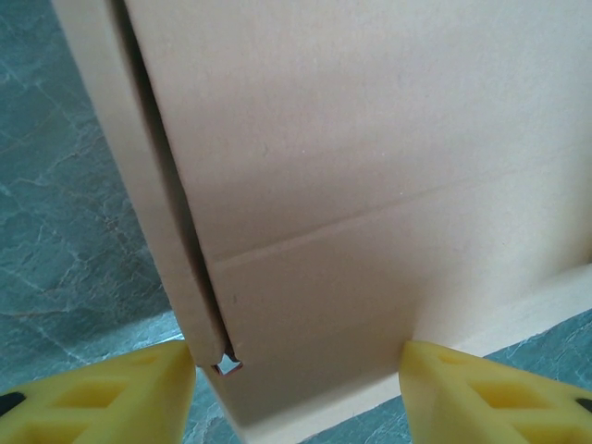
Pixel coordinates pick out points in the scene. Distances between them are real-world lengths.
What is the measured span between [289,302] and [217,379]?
0.97 inches

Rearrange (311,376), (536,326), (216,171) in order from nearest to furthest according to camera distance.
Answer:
(216,171)
(311,376)
(536,326)

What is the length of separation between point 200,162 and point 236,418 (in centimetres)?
6.3

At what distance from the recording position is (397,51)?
0.207 feet

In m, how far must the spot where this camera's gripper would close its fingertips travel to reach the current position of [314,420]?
0.018

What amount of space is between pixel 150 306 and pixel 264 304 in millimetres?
48

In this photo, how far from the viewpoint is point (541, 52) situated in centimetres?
7.3

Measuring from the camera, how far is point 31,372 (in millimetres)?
100

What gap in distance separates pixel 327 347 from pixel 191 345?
0.102 ft

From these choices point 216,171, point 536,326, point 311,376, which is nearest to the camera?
point 216,171

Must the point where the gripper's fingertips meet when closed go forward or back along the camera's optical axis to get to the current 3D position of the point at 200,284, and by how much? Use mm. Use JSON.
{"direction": "back", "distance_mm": 21}

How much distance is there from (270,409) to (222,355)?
0.066 ft

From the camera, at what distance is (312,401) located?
92 millimetres

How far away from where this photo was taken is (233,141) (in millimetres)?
61

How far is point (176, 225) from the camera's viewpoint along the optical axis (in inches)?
2.64

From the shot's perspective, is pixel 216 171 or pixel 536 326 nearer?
pixel 216 171

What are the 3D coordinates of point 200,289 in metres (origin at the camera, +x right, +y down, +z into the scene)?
(-0.018, 0.013, 0.073)

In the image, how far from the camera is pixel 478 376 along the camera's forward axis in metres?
0.071

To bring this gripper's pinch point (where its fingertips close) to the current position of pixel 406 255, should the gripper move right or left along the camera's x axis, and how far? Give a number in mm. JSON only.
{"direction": "right", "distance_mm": 25}

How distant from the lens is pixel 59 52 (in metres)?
0.086

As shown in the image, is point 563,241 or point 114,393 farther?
point 563,241

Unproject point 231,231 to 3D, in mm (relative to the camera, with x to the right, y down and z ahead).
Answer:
(-11, 2, 67)

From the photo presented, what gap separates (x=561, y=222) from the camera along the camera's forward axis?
95 millimetres

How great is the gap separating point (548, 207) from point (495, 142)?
0.028 meters

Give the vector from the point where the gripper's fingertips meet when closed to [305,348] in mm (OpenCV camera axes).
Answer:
(2, -6, -10)

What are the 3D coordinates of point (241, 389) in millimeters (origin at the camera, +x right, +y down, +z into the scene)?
(-11, 38, 83)
